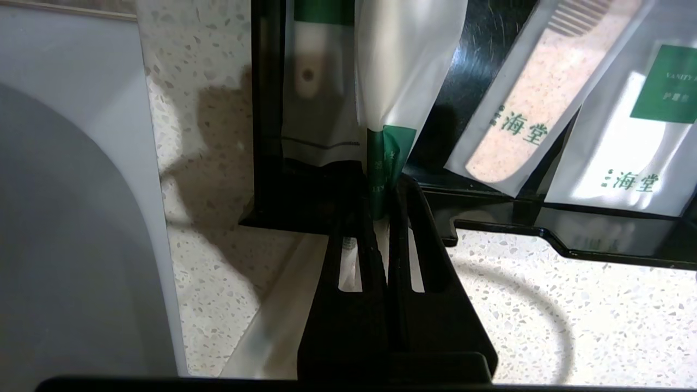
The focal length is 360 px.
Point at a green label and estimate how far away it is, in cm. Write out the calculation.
Location: (666, 102)
Endpoints: (663, 121), (672, 46)
Span in the image = √((672 − 663)² + (121 − 46)²) = 76 px
Real span ≈ 2.9 cm
Distance from the camera = focal length × real span ÷ span in the image = 360 × 2.9 ÷ 76 = 13.7 cm
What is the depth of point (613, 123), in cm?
14.9
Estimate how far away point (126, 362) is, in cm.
117.5
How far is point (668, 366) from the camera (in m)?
0.250
